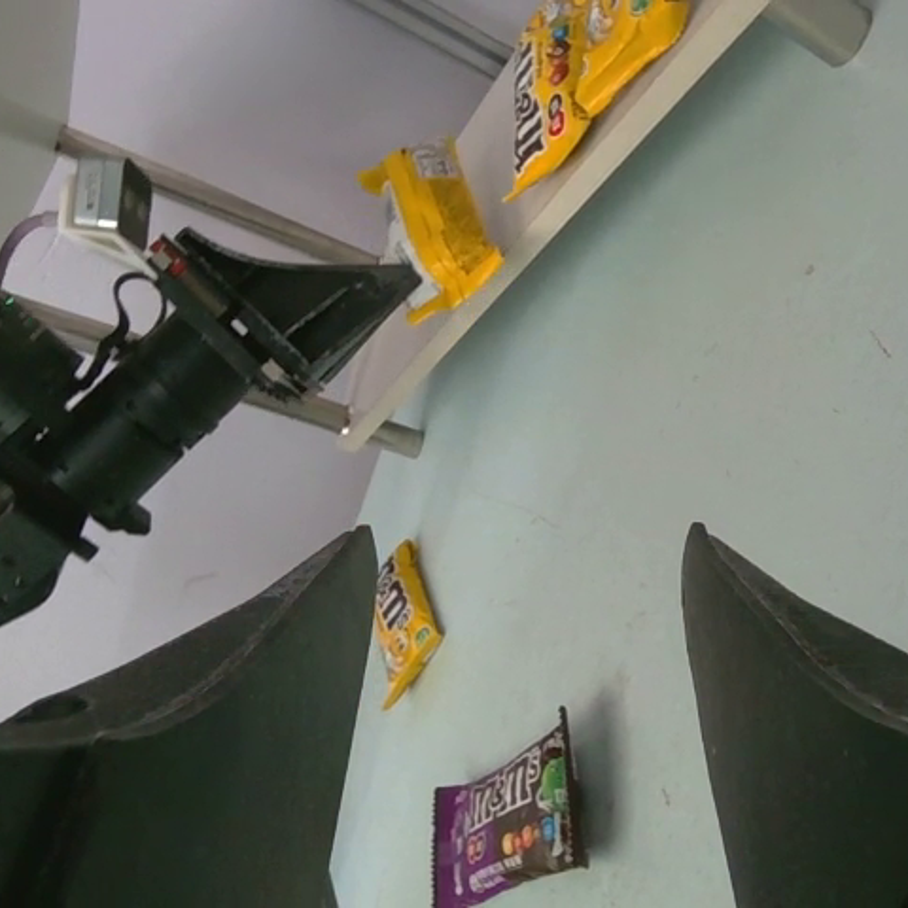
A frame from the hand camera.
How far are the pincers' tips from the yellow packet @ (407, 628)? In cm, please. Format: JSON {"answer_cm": 42.6}
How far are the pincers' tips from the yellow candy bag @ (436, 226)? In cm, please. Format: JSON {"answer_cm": 33.0}
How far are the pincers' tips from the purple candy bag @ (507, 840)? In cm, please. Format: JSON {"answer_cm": 26.2}
